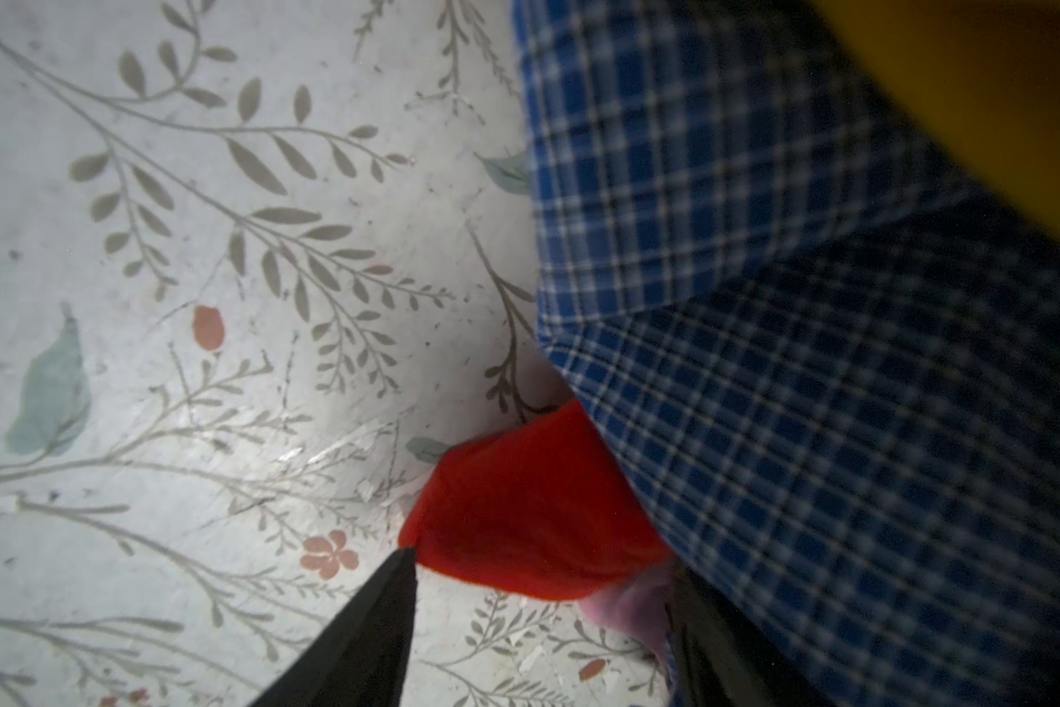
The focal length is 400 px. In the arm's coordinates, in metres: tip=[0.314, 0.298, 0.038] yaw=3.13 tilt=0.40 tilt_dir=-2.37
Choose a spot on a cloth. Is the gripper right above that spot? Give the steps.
Cloth: pixel (526, 508)
Spot straight below the gripper: (541, 570)
Gap right in the image ~ -0.003 m
Gap up in the image ~ 0.015 m
Image right, in the arm's axes = (cos(yaw), sin(yaw)) = (cos(3.13), sin(3.13)) = (-1.000, 0.012)
Image up, in the arm's axes = (-sin(yaw), cos(yaw)) = (-0.012, -1.000)
Move = gap right * image right + gap up * image up = -0.003 * (-1.000, 0.012) + 0.015 * (-0.012, -1.000) = (0.003, -0.015) m
Target = tip + move = (0.314, 0.298) + (0.003, -0.015) = (0.317, 0.283) m
Distance to move = sqrt(0.003**2 + (-0.015)**2) = 0.015 m
Lined up (within 0.02 m)? 0.015 < 0.02, so yes
